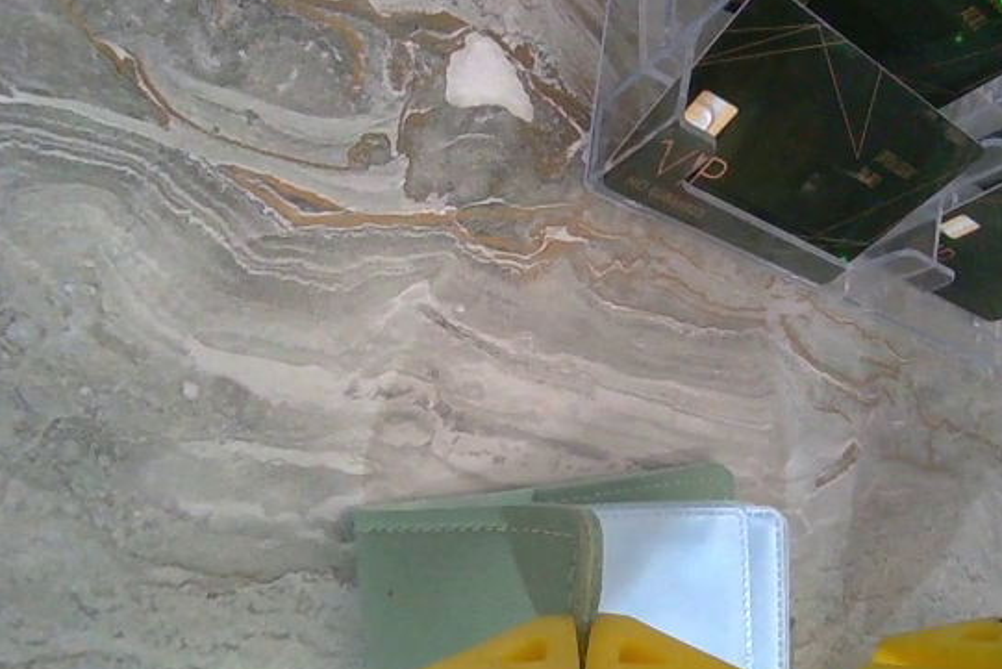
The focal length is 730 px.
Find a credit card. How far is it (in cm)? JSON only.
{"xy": [830, 149], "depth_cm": 17.4}
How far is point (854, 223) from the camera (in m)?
0.196
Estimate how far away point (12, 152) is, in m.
0.110
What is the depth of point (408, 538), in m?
0.137
